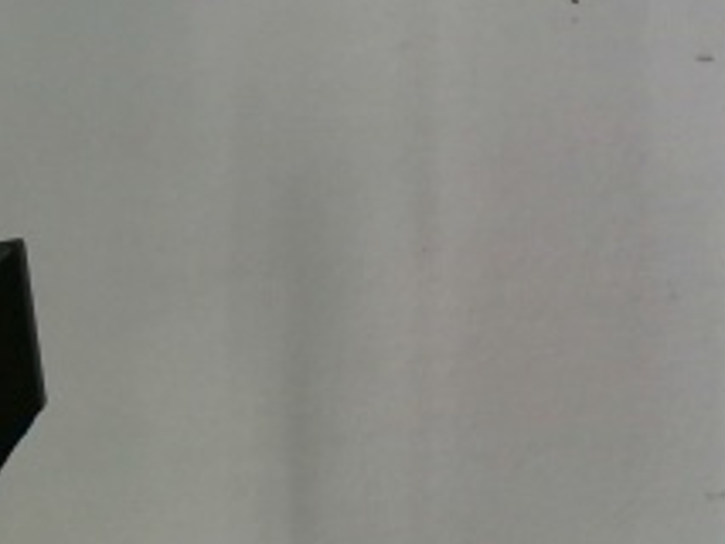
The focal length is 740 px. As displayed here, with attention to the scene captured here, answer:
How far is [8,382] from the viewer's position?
0.288 ft

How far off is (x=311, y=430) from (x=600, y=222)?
0.101 m

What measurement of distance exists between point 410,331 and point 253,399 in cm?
4.8

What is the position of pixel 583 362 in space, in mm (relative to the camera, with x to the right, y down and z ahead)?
(62, 25, 216)

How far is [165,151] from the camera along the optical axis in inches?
7.91

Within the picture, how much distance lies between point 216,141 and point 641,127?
12.0 cm

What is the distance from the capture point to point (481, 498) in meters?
0.216

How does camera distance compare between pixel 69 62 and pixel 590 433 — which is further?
pixel 590 433

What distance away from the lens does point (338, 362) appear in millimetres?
209

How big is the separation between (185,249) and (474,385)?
0.090 m

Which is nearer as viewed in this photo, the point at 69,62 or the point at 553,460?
the point at 69,62

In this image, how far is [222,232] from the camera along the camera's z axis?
20.4 cm

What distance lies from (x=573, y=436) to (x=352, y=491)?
2.55 inches

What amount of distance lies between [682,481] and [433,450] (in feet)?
0.238

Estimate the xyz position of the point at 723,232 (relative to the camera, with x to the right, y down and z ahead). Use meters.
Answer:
(0.103, -0.012, 0.216)

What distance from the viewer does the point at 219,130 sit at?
202 millimetres

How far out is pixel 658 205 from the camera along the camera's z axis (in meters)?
0.214

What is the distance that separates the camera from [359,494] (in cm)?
21.3

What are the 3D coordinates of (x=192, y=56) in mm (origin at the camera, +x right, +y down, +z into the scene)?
(-47, -60, 200)

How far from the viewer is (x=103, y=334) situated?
0.203 meters
